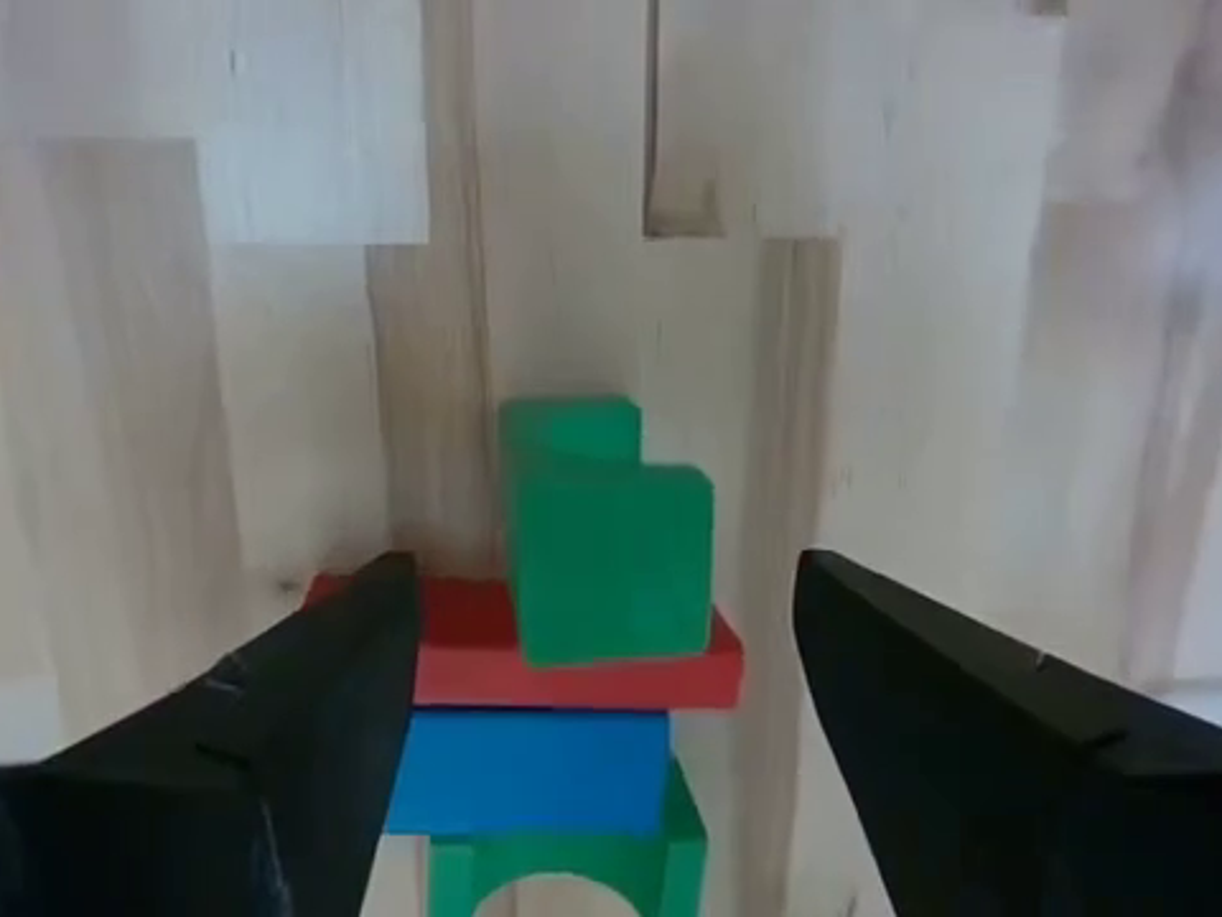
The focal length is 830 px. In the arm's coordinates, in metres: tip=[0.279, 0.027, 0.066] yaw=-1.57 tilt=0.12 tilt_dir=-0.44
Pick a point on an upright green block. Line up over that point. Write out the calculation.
Upright green block: at (612, 543)
Spot straight below the gripper: (612, 547)
Gap right in the picture ≈ 0.000 m
Gap up in the picture ≈ 0.000 m
Picture right, in the arm's axes = (cos(yaw), sin(yaw)) = (cos(-1.57), sin(-1.57)) = (0.001, -1.000)
Picture up, in the arm's axes = (-sin(yaw), cos(yaw)) = (1.000, 0.001)
Move = gap right × picture right + gap up × picture up = 0.000 × (0.001, -1.000) + 0.000 × (1.000, 0.001) = (0.000, 0.000) m
Target = tip + move = (0.279, 0.027) + (0.000, 0.000) = (0.279, 0.027) m
Distance to move = √(0.000² + 0.000²) = 0.000 m
Lined up already (within 0.02 m)? 0.000 < 0.02, so yes
